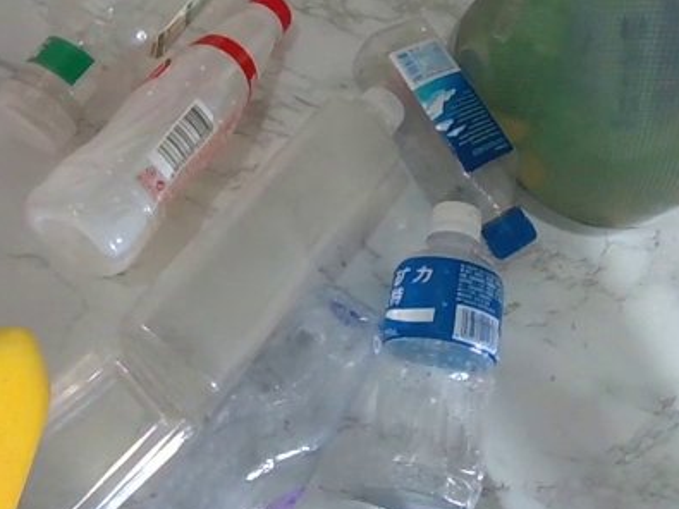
> How far away from the fingertips is the blue-labelled bottle near (439, 334)? Measure in metres. No need to be exact.
0.25 m
